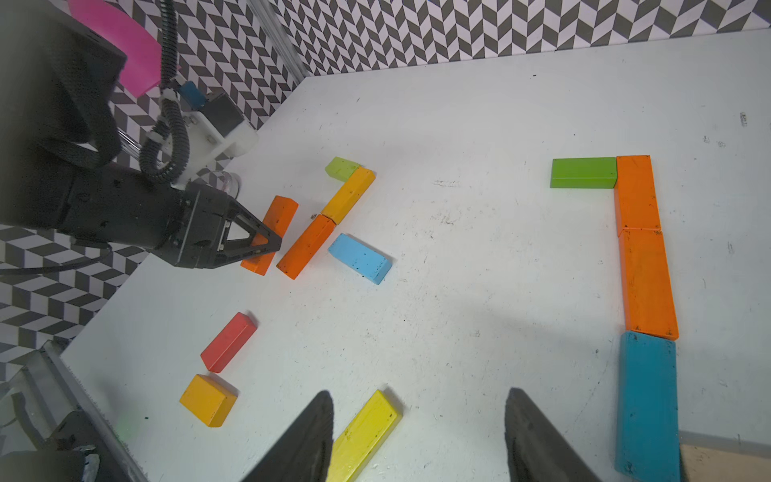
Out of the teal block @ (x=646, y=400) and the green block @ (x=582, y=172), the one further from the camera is the green block.
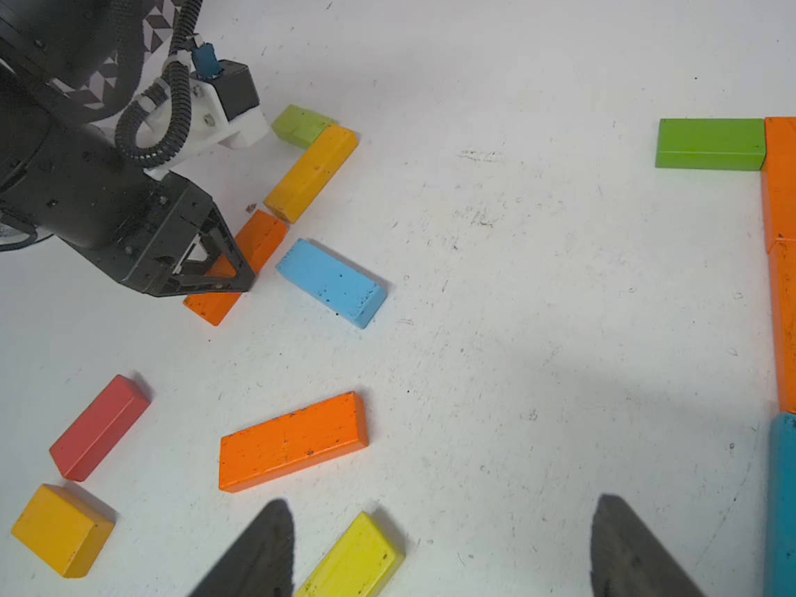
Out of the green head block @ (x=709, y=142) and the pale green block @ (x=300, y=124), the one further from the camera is the pale green block.
